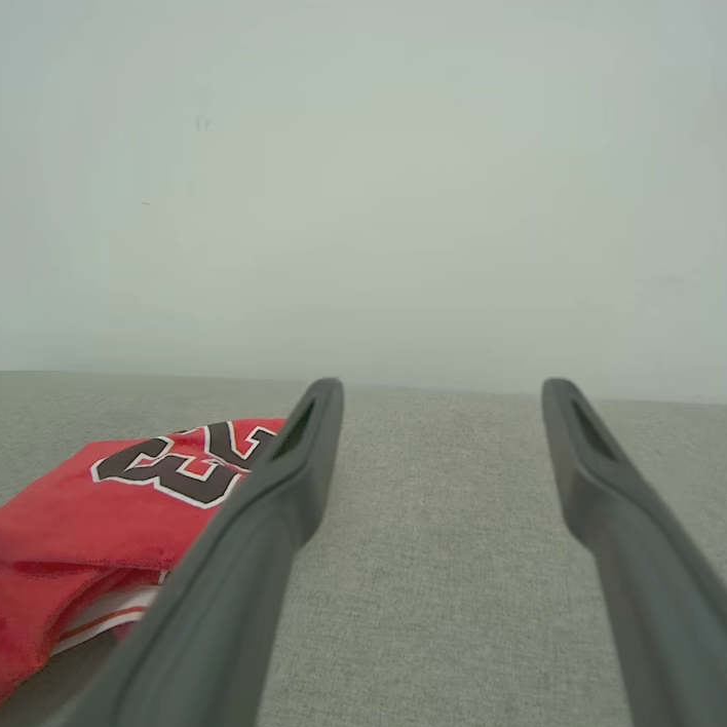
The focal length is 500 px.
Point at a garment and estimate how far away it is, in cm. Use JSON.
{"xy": [42, 573], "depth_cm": 21.6}
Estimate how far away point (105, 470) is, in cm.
26.5
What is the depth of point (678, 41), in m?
0.475
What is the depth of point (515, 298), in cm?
61.0
